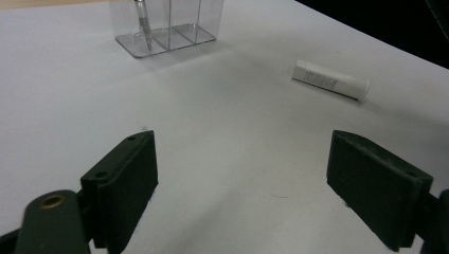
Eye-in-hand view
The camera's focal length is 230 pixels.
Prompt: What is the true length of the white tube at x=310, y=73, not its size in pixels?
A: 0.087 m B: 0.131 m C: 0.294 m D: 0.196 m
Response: A

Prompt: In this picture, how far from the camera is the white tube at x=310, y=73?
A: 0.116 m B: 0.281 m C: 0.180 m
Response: B

